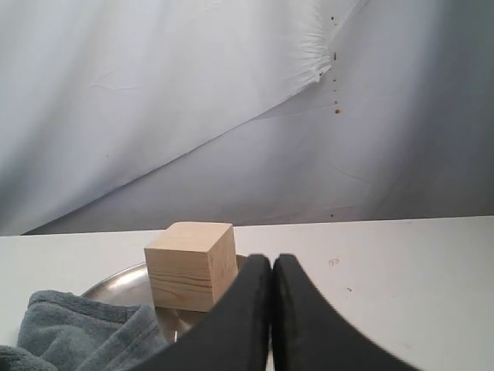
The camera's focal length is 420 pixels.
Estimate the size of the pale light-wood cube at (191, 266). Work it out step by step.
True size ≈ 11.5 cm
Opposite edges: (147, 266), (236, 266)
Size in pixels = 236 − 147 = 89 px
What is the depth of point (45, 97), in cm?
90.7
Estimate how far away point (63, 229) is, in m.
1.069
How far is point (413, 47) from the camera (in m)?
0.839
